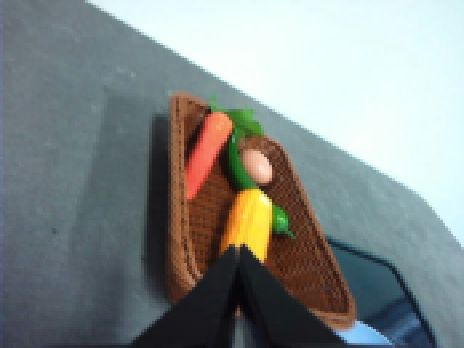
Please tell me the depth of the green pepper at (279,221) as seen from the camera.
39.2 cm
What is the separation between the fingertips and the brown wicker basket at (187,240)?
13.3 cm
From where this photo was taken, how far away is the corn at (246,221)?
32.9 cm
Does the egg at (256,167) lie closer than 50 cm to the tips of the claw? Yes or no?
yes
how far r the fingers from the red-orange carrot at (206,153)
26.9 cm
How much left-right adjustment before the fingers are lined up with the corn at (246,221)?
right by 0.8 cm
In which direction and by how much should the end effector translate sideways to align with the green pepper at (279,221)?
right by 4.9 cm
